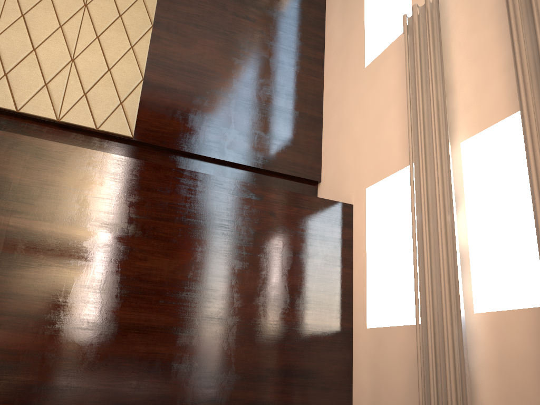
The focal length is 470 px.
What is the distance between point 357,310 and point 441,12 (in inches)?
91.1

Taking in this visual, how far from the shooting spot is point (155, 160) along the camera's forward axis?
4154mm

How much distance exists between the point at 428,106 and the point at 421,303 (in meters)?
1.35

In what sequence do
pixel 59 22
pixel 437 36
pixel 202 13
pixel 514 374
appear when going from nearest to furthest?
pixel 514 374 → pixel 437 36 → pixel 59 22 → pixel 202 13

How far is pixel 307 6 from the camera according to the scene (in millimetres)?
5312

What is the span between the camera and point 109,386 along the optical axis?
9.59 ft

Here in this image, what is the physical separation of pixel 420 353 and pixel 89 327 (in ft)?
6.75

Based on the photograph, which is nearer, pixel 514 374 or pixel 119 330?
pixel 514 374

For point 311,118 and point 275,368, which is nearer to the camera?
point 275,368

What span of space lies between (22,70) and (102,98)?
2.09 feet

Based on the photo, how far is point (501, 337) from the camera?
2.43 metres

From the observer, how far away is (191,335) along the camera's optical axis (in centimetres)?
320

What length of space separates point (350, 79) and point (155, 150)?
1.98 metres

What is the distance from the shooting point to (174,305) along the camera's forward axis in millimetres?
3218

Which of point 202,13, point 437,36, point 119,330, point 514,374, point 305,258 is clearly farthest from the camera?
point 202,13

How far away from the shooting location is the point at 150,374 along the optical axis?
9.95 feet

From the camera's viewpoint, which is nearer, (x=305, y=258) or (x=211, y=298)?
(x=211, y=298)

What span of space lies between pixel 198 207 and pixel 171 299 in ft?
2.29

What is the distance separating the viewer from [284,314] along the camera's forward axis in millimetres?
3517

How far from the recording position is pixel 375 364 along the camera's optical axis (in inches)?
132

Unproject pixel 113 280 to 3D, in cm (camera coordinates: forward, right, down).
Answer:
(311, -104, 52)

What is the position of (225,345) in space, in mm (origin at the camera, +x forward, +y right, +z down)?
(3278, -312, 1000)

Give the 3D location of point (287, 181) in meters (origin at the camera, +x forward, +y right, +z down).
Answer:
(4.63, 0.18, -0.21)
